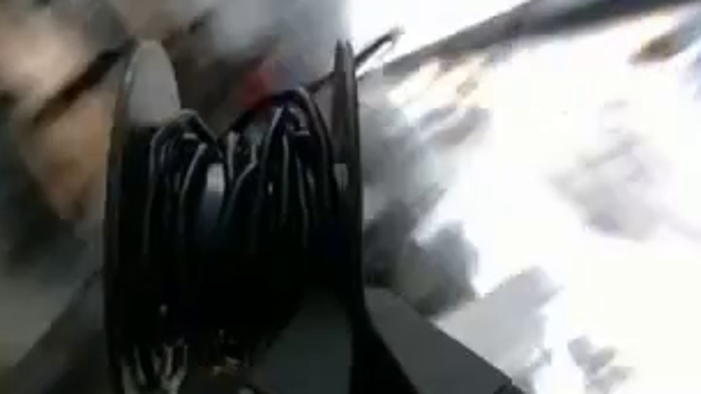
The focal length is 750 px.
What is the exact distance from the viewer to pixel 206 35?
3770 millimetres

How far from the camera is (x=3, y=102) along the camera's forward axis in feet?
6.641

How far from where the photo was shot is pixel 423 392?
7.4 cm

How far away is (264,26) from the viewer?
12.524 feet

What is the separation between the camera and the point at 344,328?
0.090 m

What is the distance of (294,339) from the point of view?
3.39 inches

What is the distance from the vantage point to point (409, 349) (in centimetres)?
8.4
